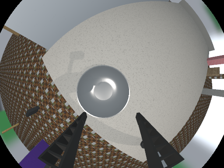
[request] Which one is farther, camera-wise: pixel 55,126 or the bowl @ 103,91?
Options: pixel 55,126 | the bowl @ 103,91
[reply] pixel 55,126
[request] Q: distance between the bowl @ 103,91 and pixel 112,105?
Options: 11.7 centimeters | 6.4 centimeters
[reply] 6.4 centimeters
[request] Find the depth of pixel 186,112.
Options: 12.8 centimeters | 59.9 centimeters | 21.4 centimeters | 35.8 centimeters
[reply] 35.8 centimeters
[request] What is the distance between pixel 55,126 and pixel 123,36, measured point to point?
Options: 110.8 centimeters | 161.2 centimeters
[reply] 161.2 centimeters
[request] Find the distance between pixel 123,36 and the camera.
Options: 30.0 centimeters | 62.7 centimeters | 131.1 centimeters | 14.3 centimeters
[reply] 30.0 centimeters
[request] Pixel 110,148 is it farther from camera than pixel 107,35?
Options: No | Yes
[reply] Yes
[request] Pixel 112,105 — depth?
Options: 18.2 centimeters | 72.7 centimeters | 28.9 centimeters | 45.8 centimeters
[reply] 28.9 centimeters
